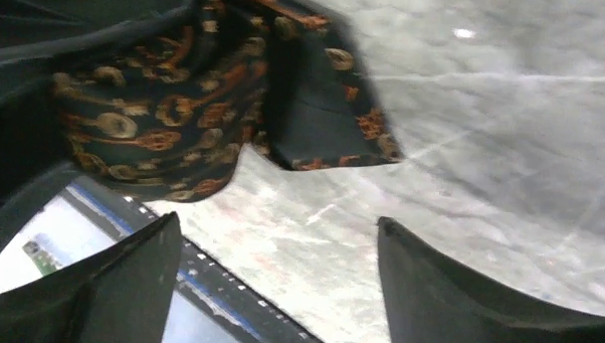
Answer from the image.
How far is pixel (151,236) from where the picture was taken, in m?
That's 0.118 m.
How far does pixel (383,38) lie from the point of view of this shot, in m?
Around 0.136 m.
Which one is closer to the lens, pixel (251,172) or pixel (12,89), in this image?
Pretty sure it's pixel (12,89).
Pixel (267,244) further away than pixel (202,49)? Write 1 for yes and 0 for no.
1
How long would a straight line from pixel (12,89) to pixel (5,5) be, in m?
Around 0.035 m.
What is the Euclidean distance between pixel (383,38) and pixel (202,49), in m?
It's about 0.058 m.
Range to pixel (5,5), in m?
Looks like 0.136 m.
